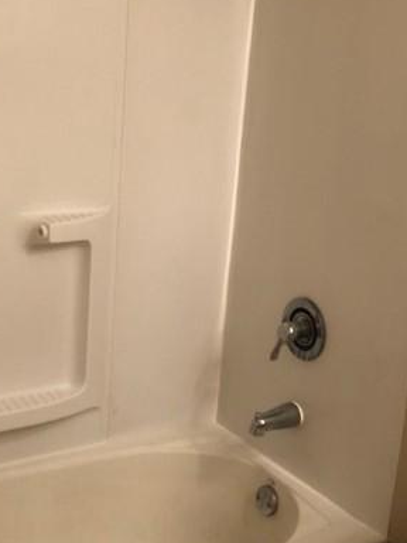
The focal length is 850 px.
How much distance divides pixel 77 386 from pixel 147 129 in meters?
0.68

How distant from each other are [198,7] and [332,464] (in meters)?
1.18

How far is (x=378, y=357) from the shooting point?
1963mm

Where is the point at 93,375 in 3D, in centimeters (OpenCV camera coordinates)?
(-28, 27, 221)

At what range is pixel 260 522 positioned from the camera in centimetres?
223

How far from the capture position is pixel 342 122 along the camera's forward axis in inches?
78.1

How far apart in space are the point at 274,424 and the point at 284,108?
2.60 ft

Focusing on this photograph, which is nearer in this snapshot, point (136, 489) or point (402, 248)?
point (402, 248)

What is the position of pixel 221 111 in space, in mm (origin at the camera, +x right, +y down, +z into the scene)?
(46, -423, 2250)

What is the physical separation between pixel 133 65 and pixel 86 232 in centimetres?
42

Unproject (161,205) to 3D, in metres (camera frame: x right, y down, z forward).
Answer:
(-0.11, -0.17, 2.22)

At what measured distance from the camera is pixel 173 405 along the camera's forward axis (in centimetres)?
241

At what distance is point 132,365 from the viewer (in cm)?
229

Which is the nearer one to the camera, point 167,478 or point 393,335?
point 393,335

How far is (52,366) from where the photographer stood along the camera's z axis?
2.16 m

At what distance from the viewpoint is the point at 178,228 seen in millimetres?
2272

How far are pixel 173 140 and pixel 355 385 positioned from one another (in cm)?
76

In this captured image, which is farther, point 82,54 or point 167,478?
point 167,478

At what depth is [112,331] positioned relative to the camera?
7.28 feet

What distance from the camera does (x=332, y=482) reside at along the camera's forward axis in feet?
6.94

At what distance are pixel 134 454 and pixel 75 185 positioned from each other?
748 mm
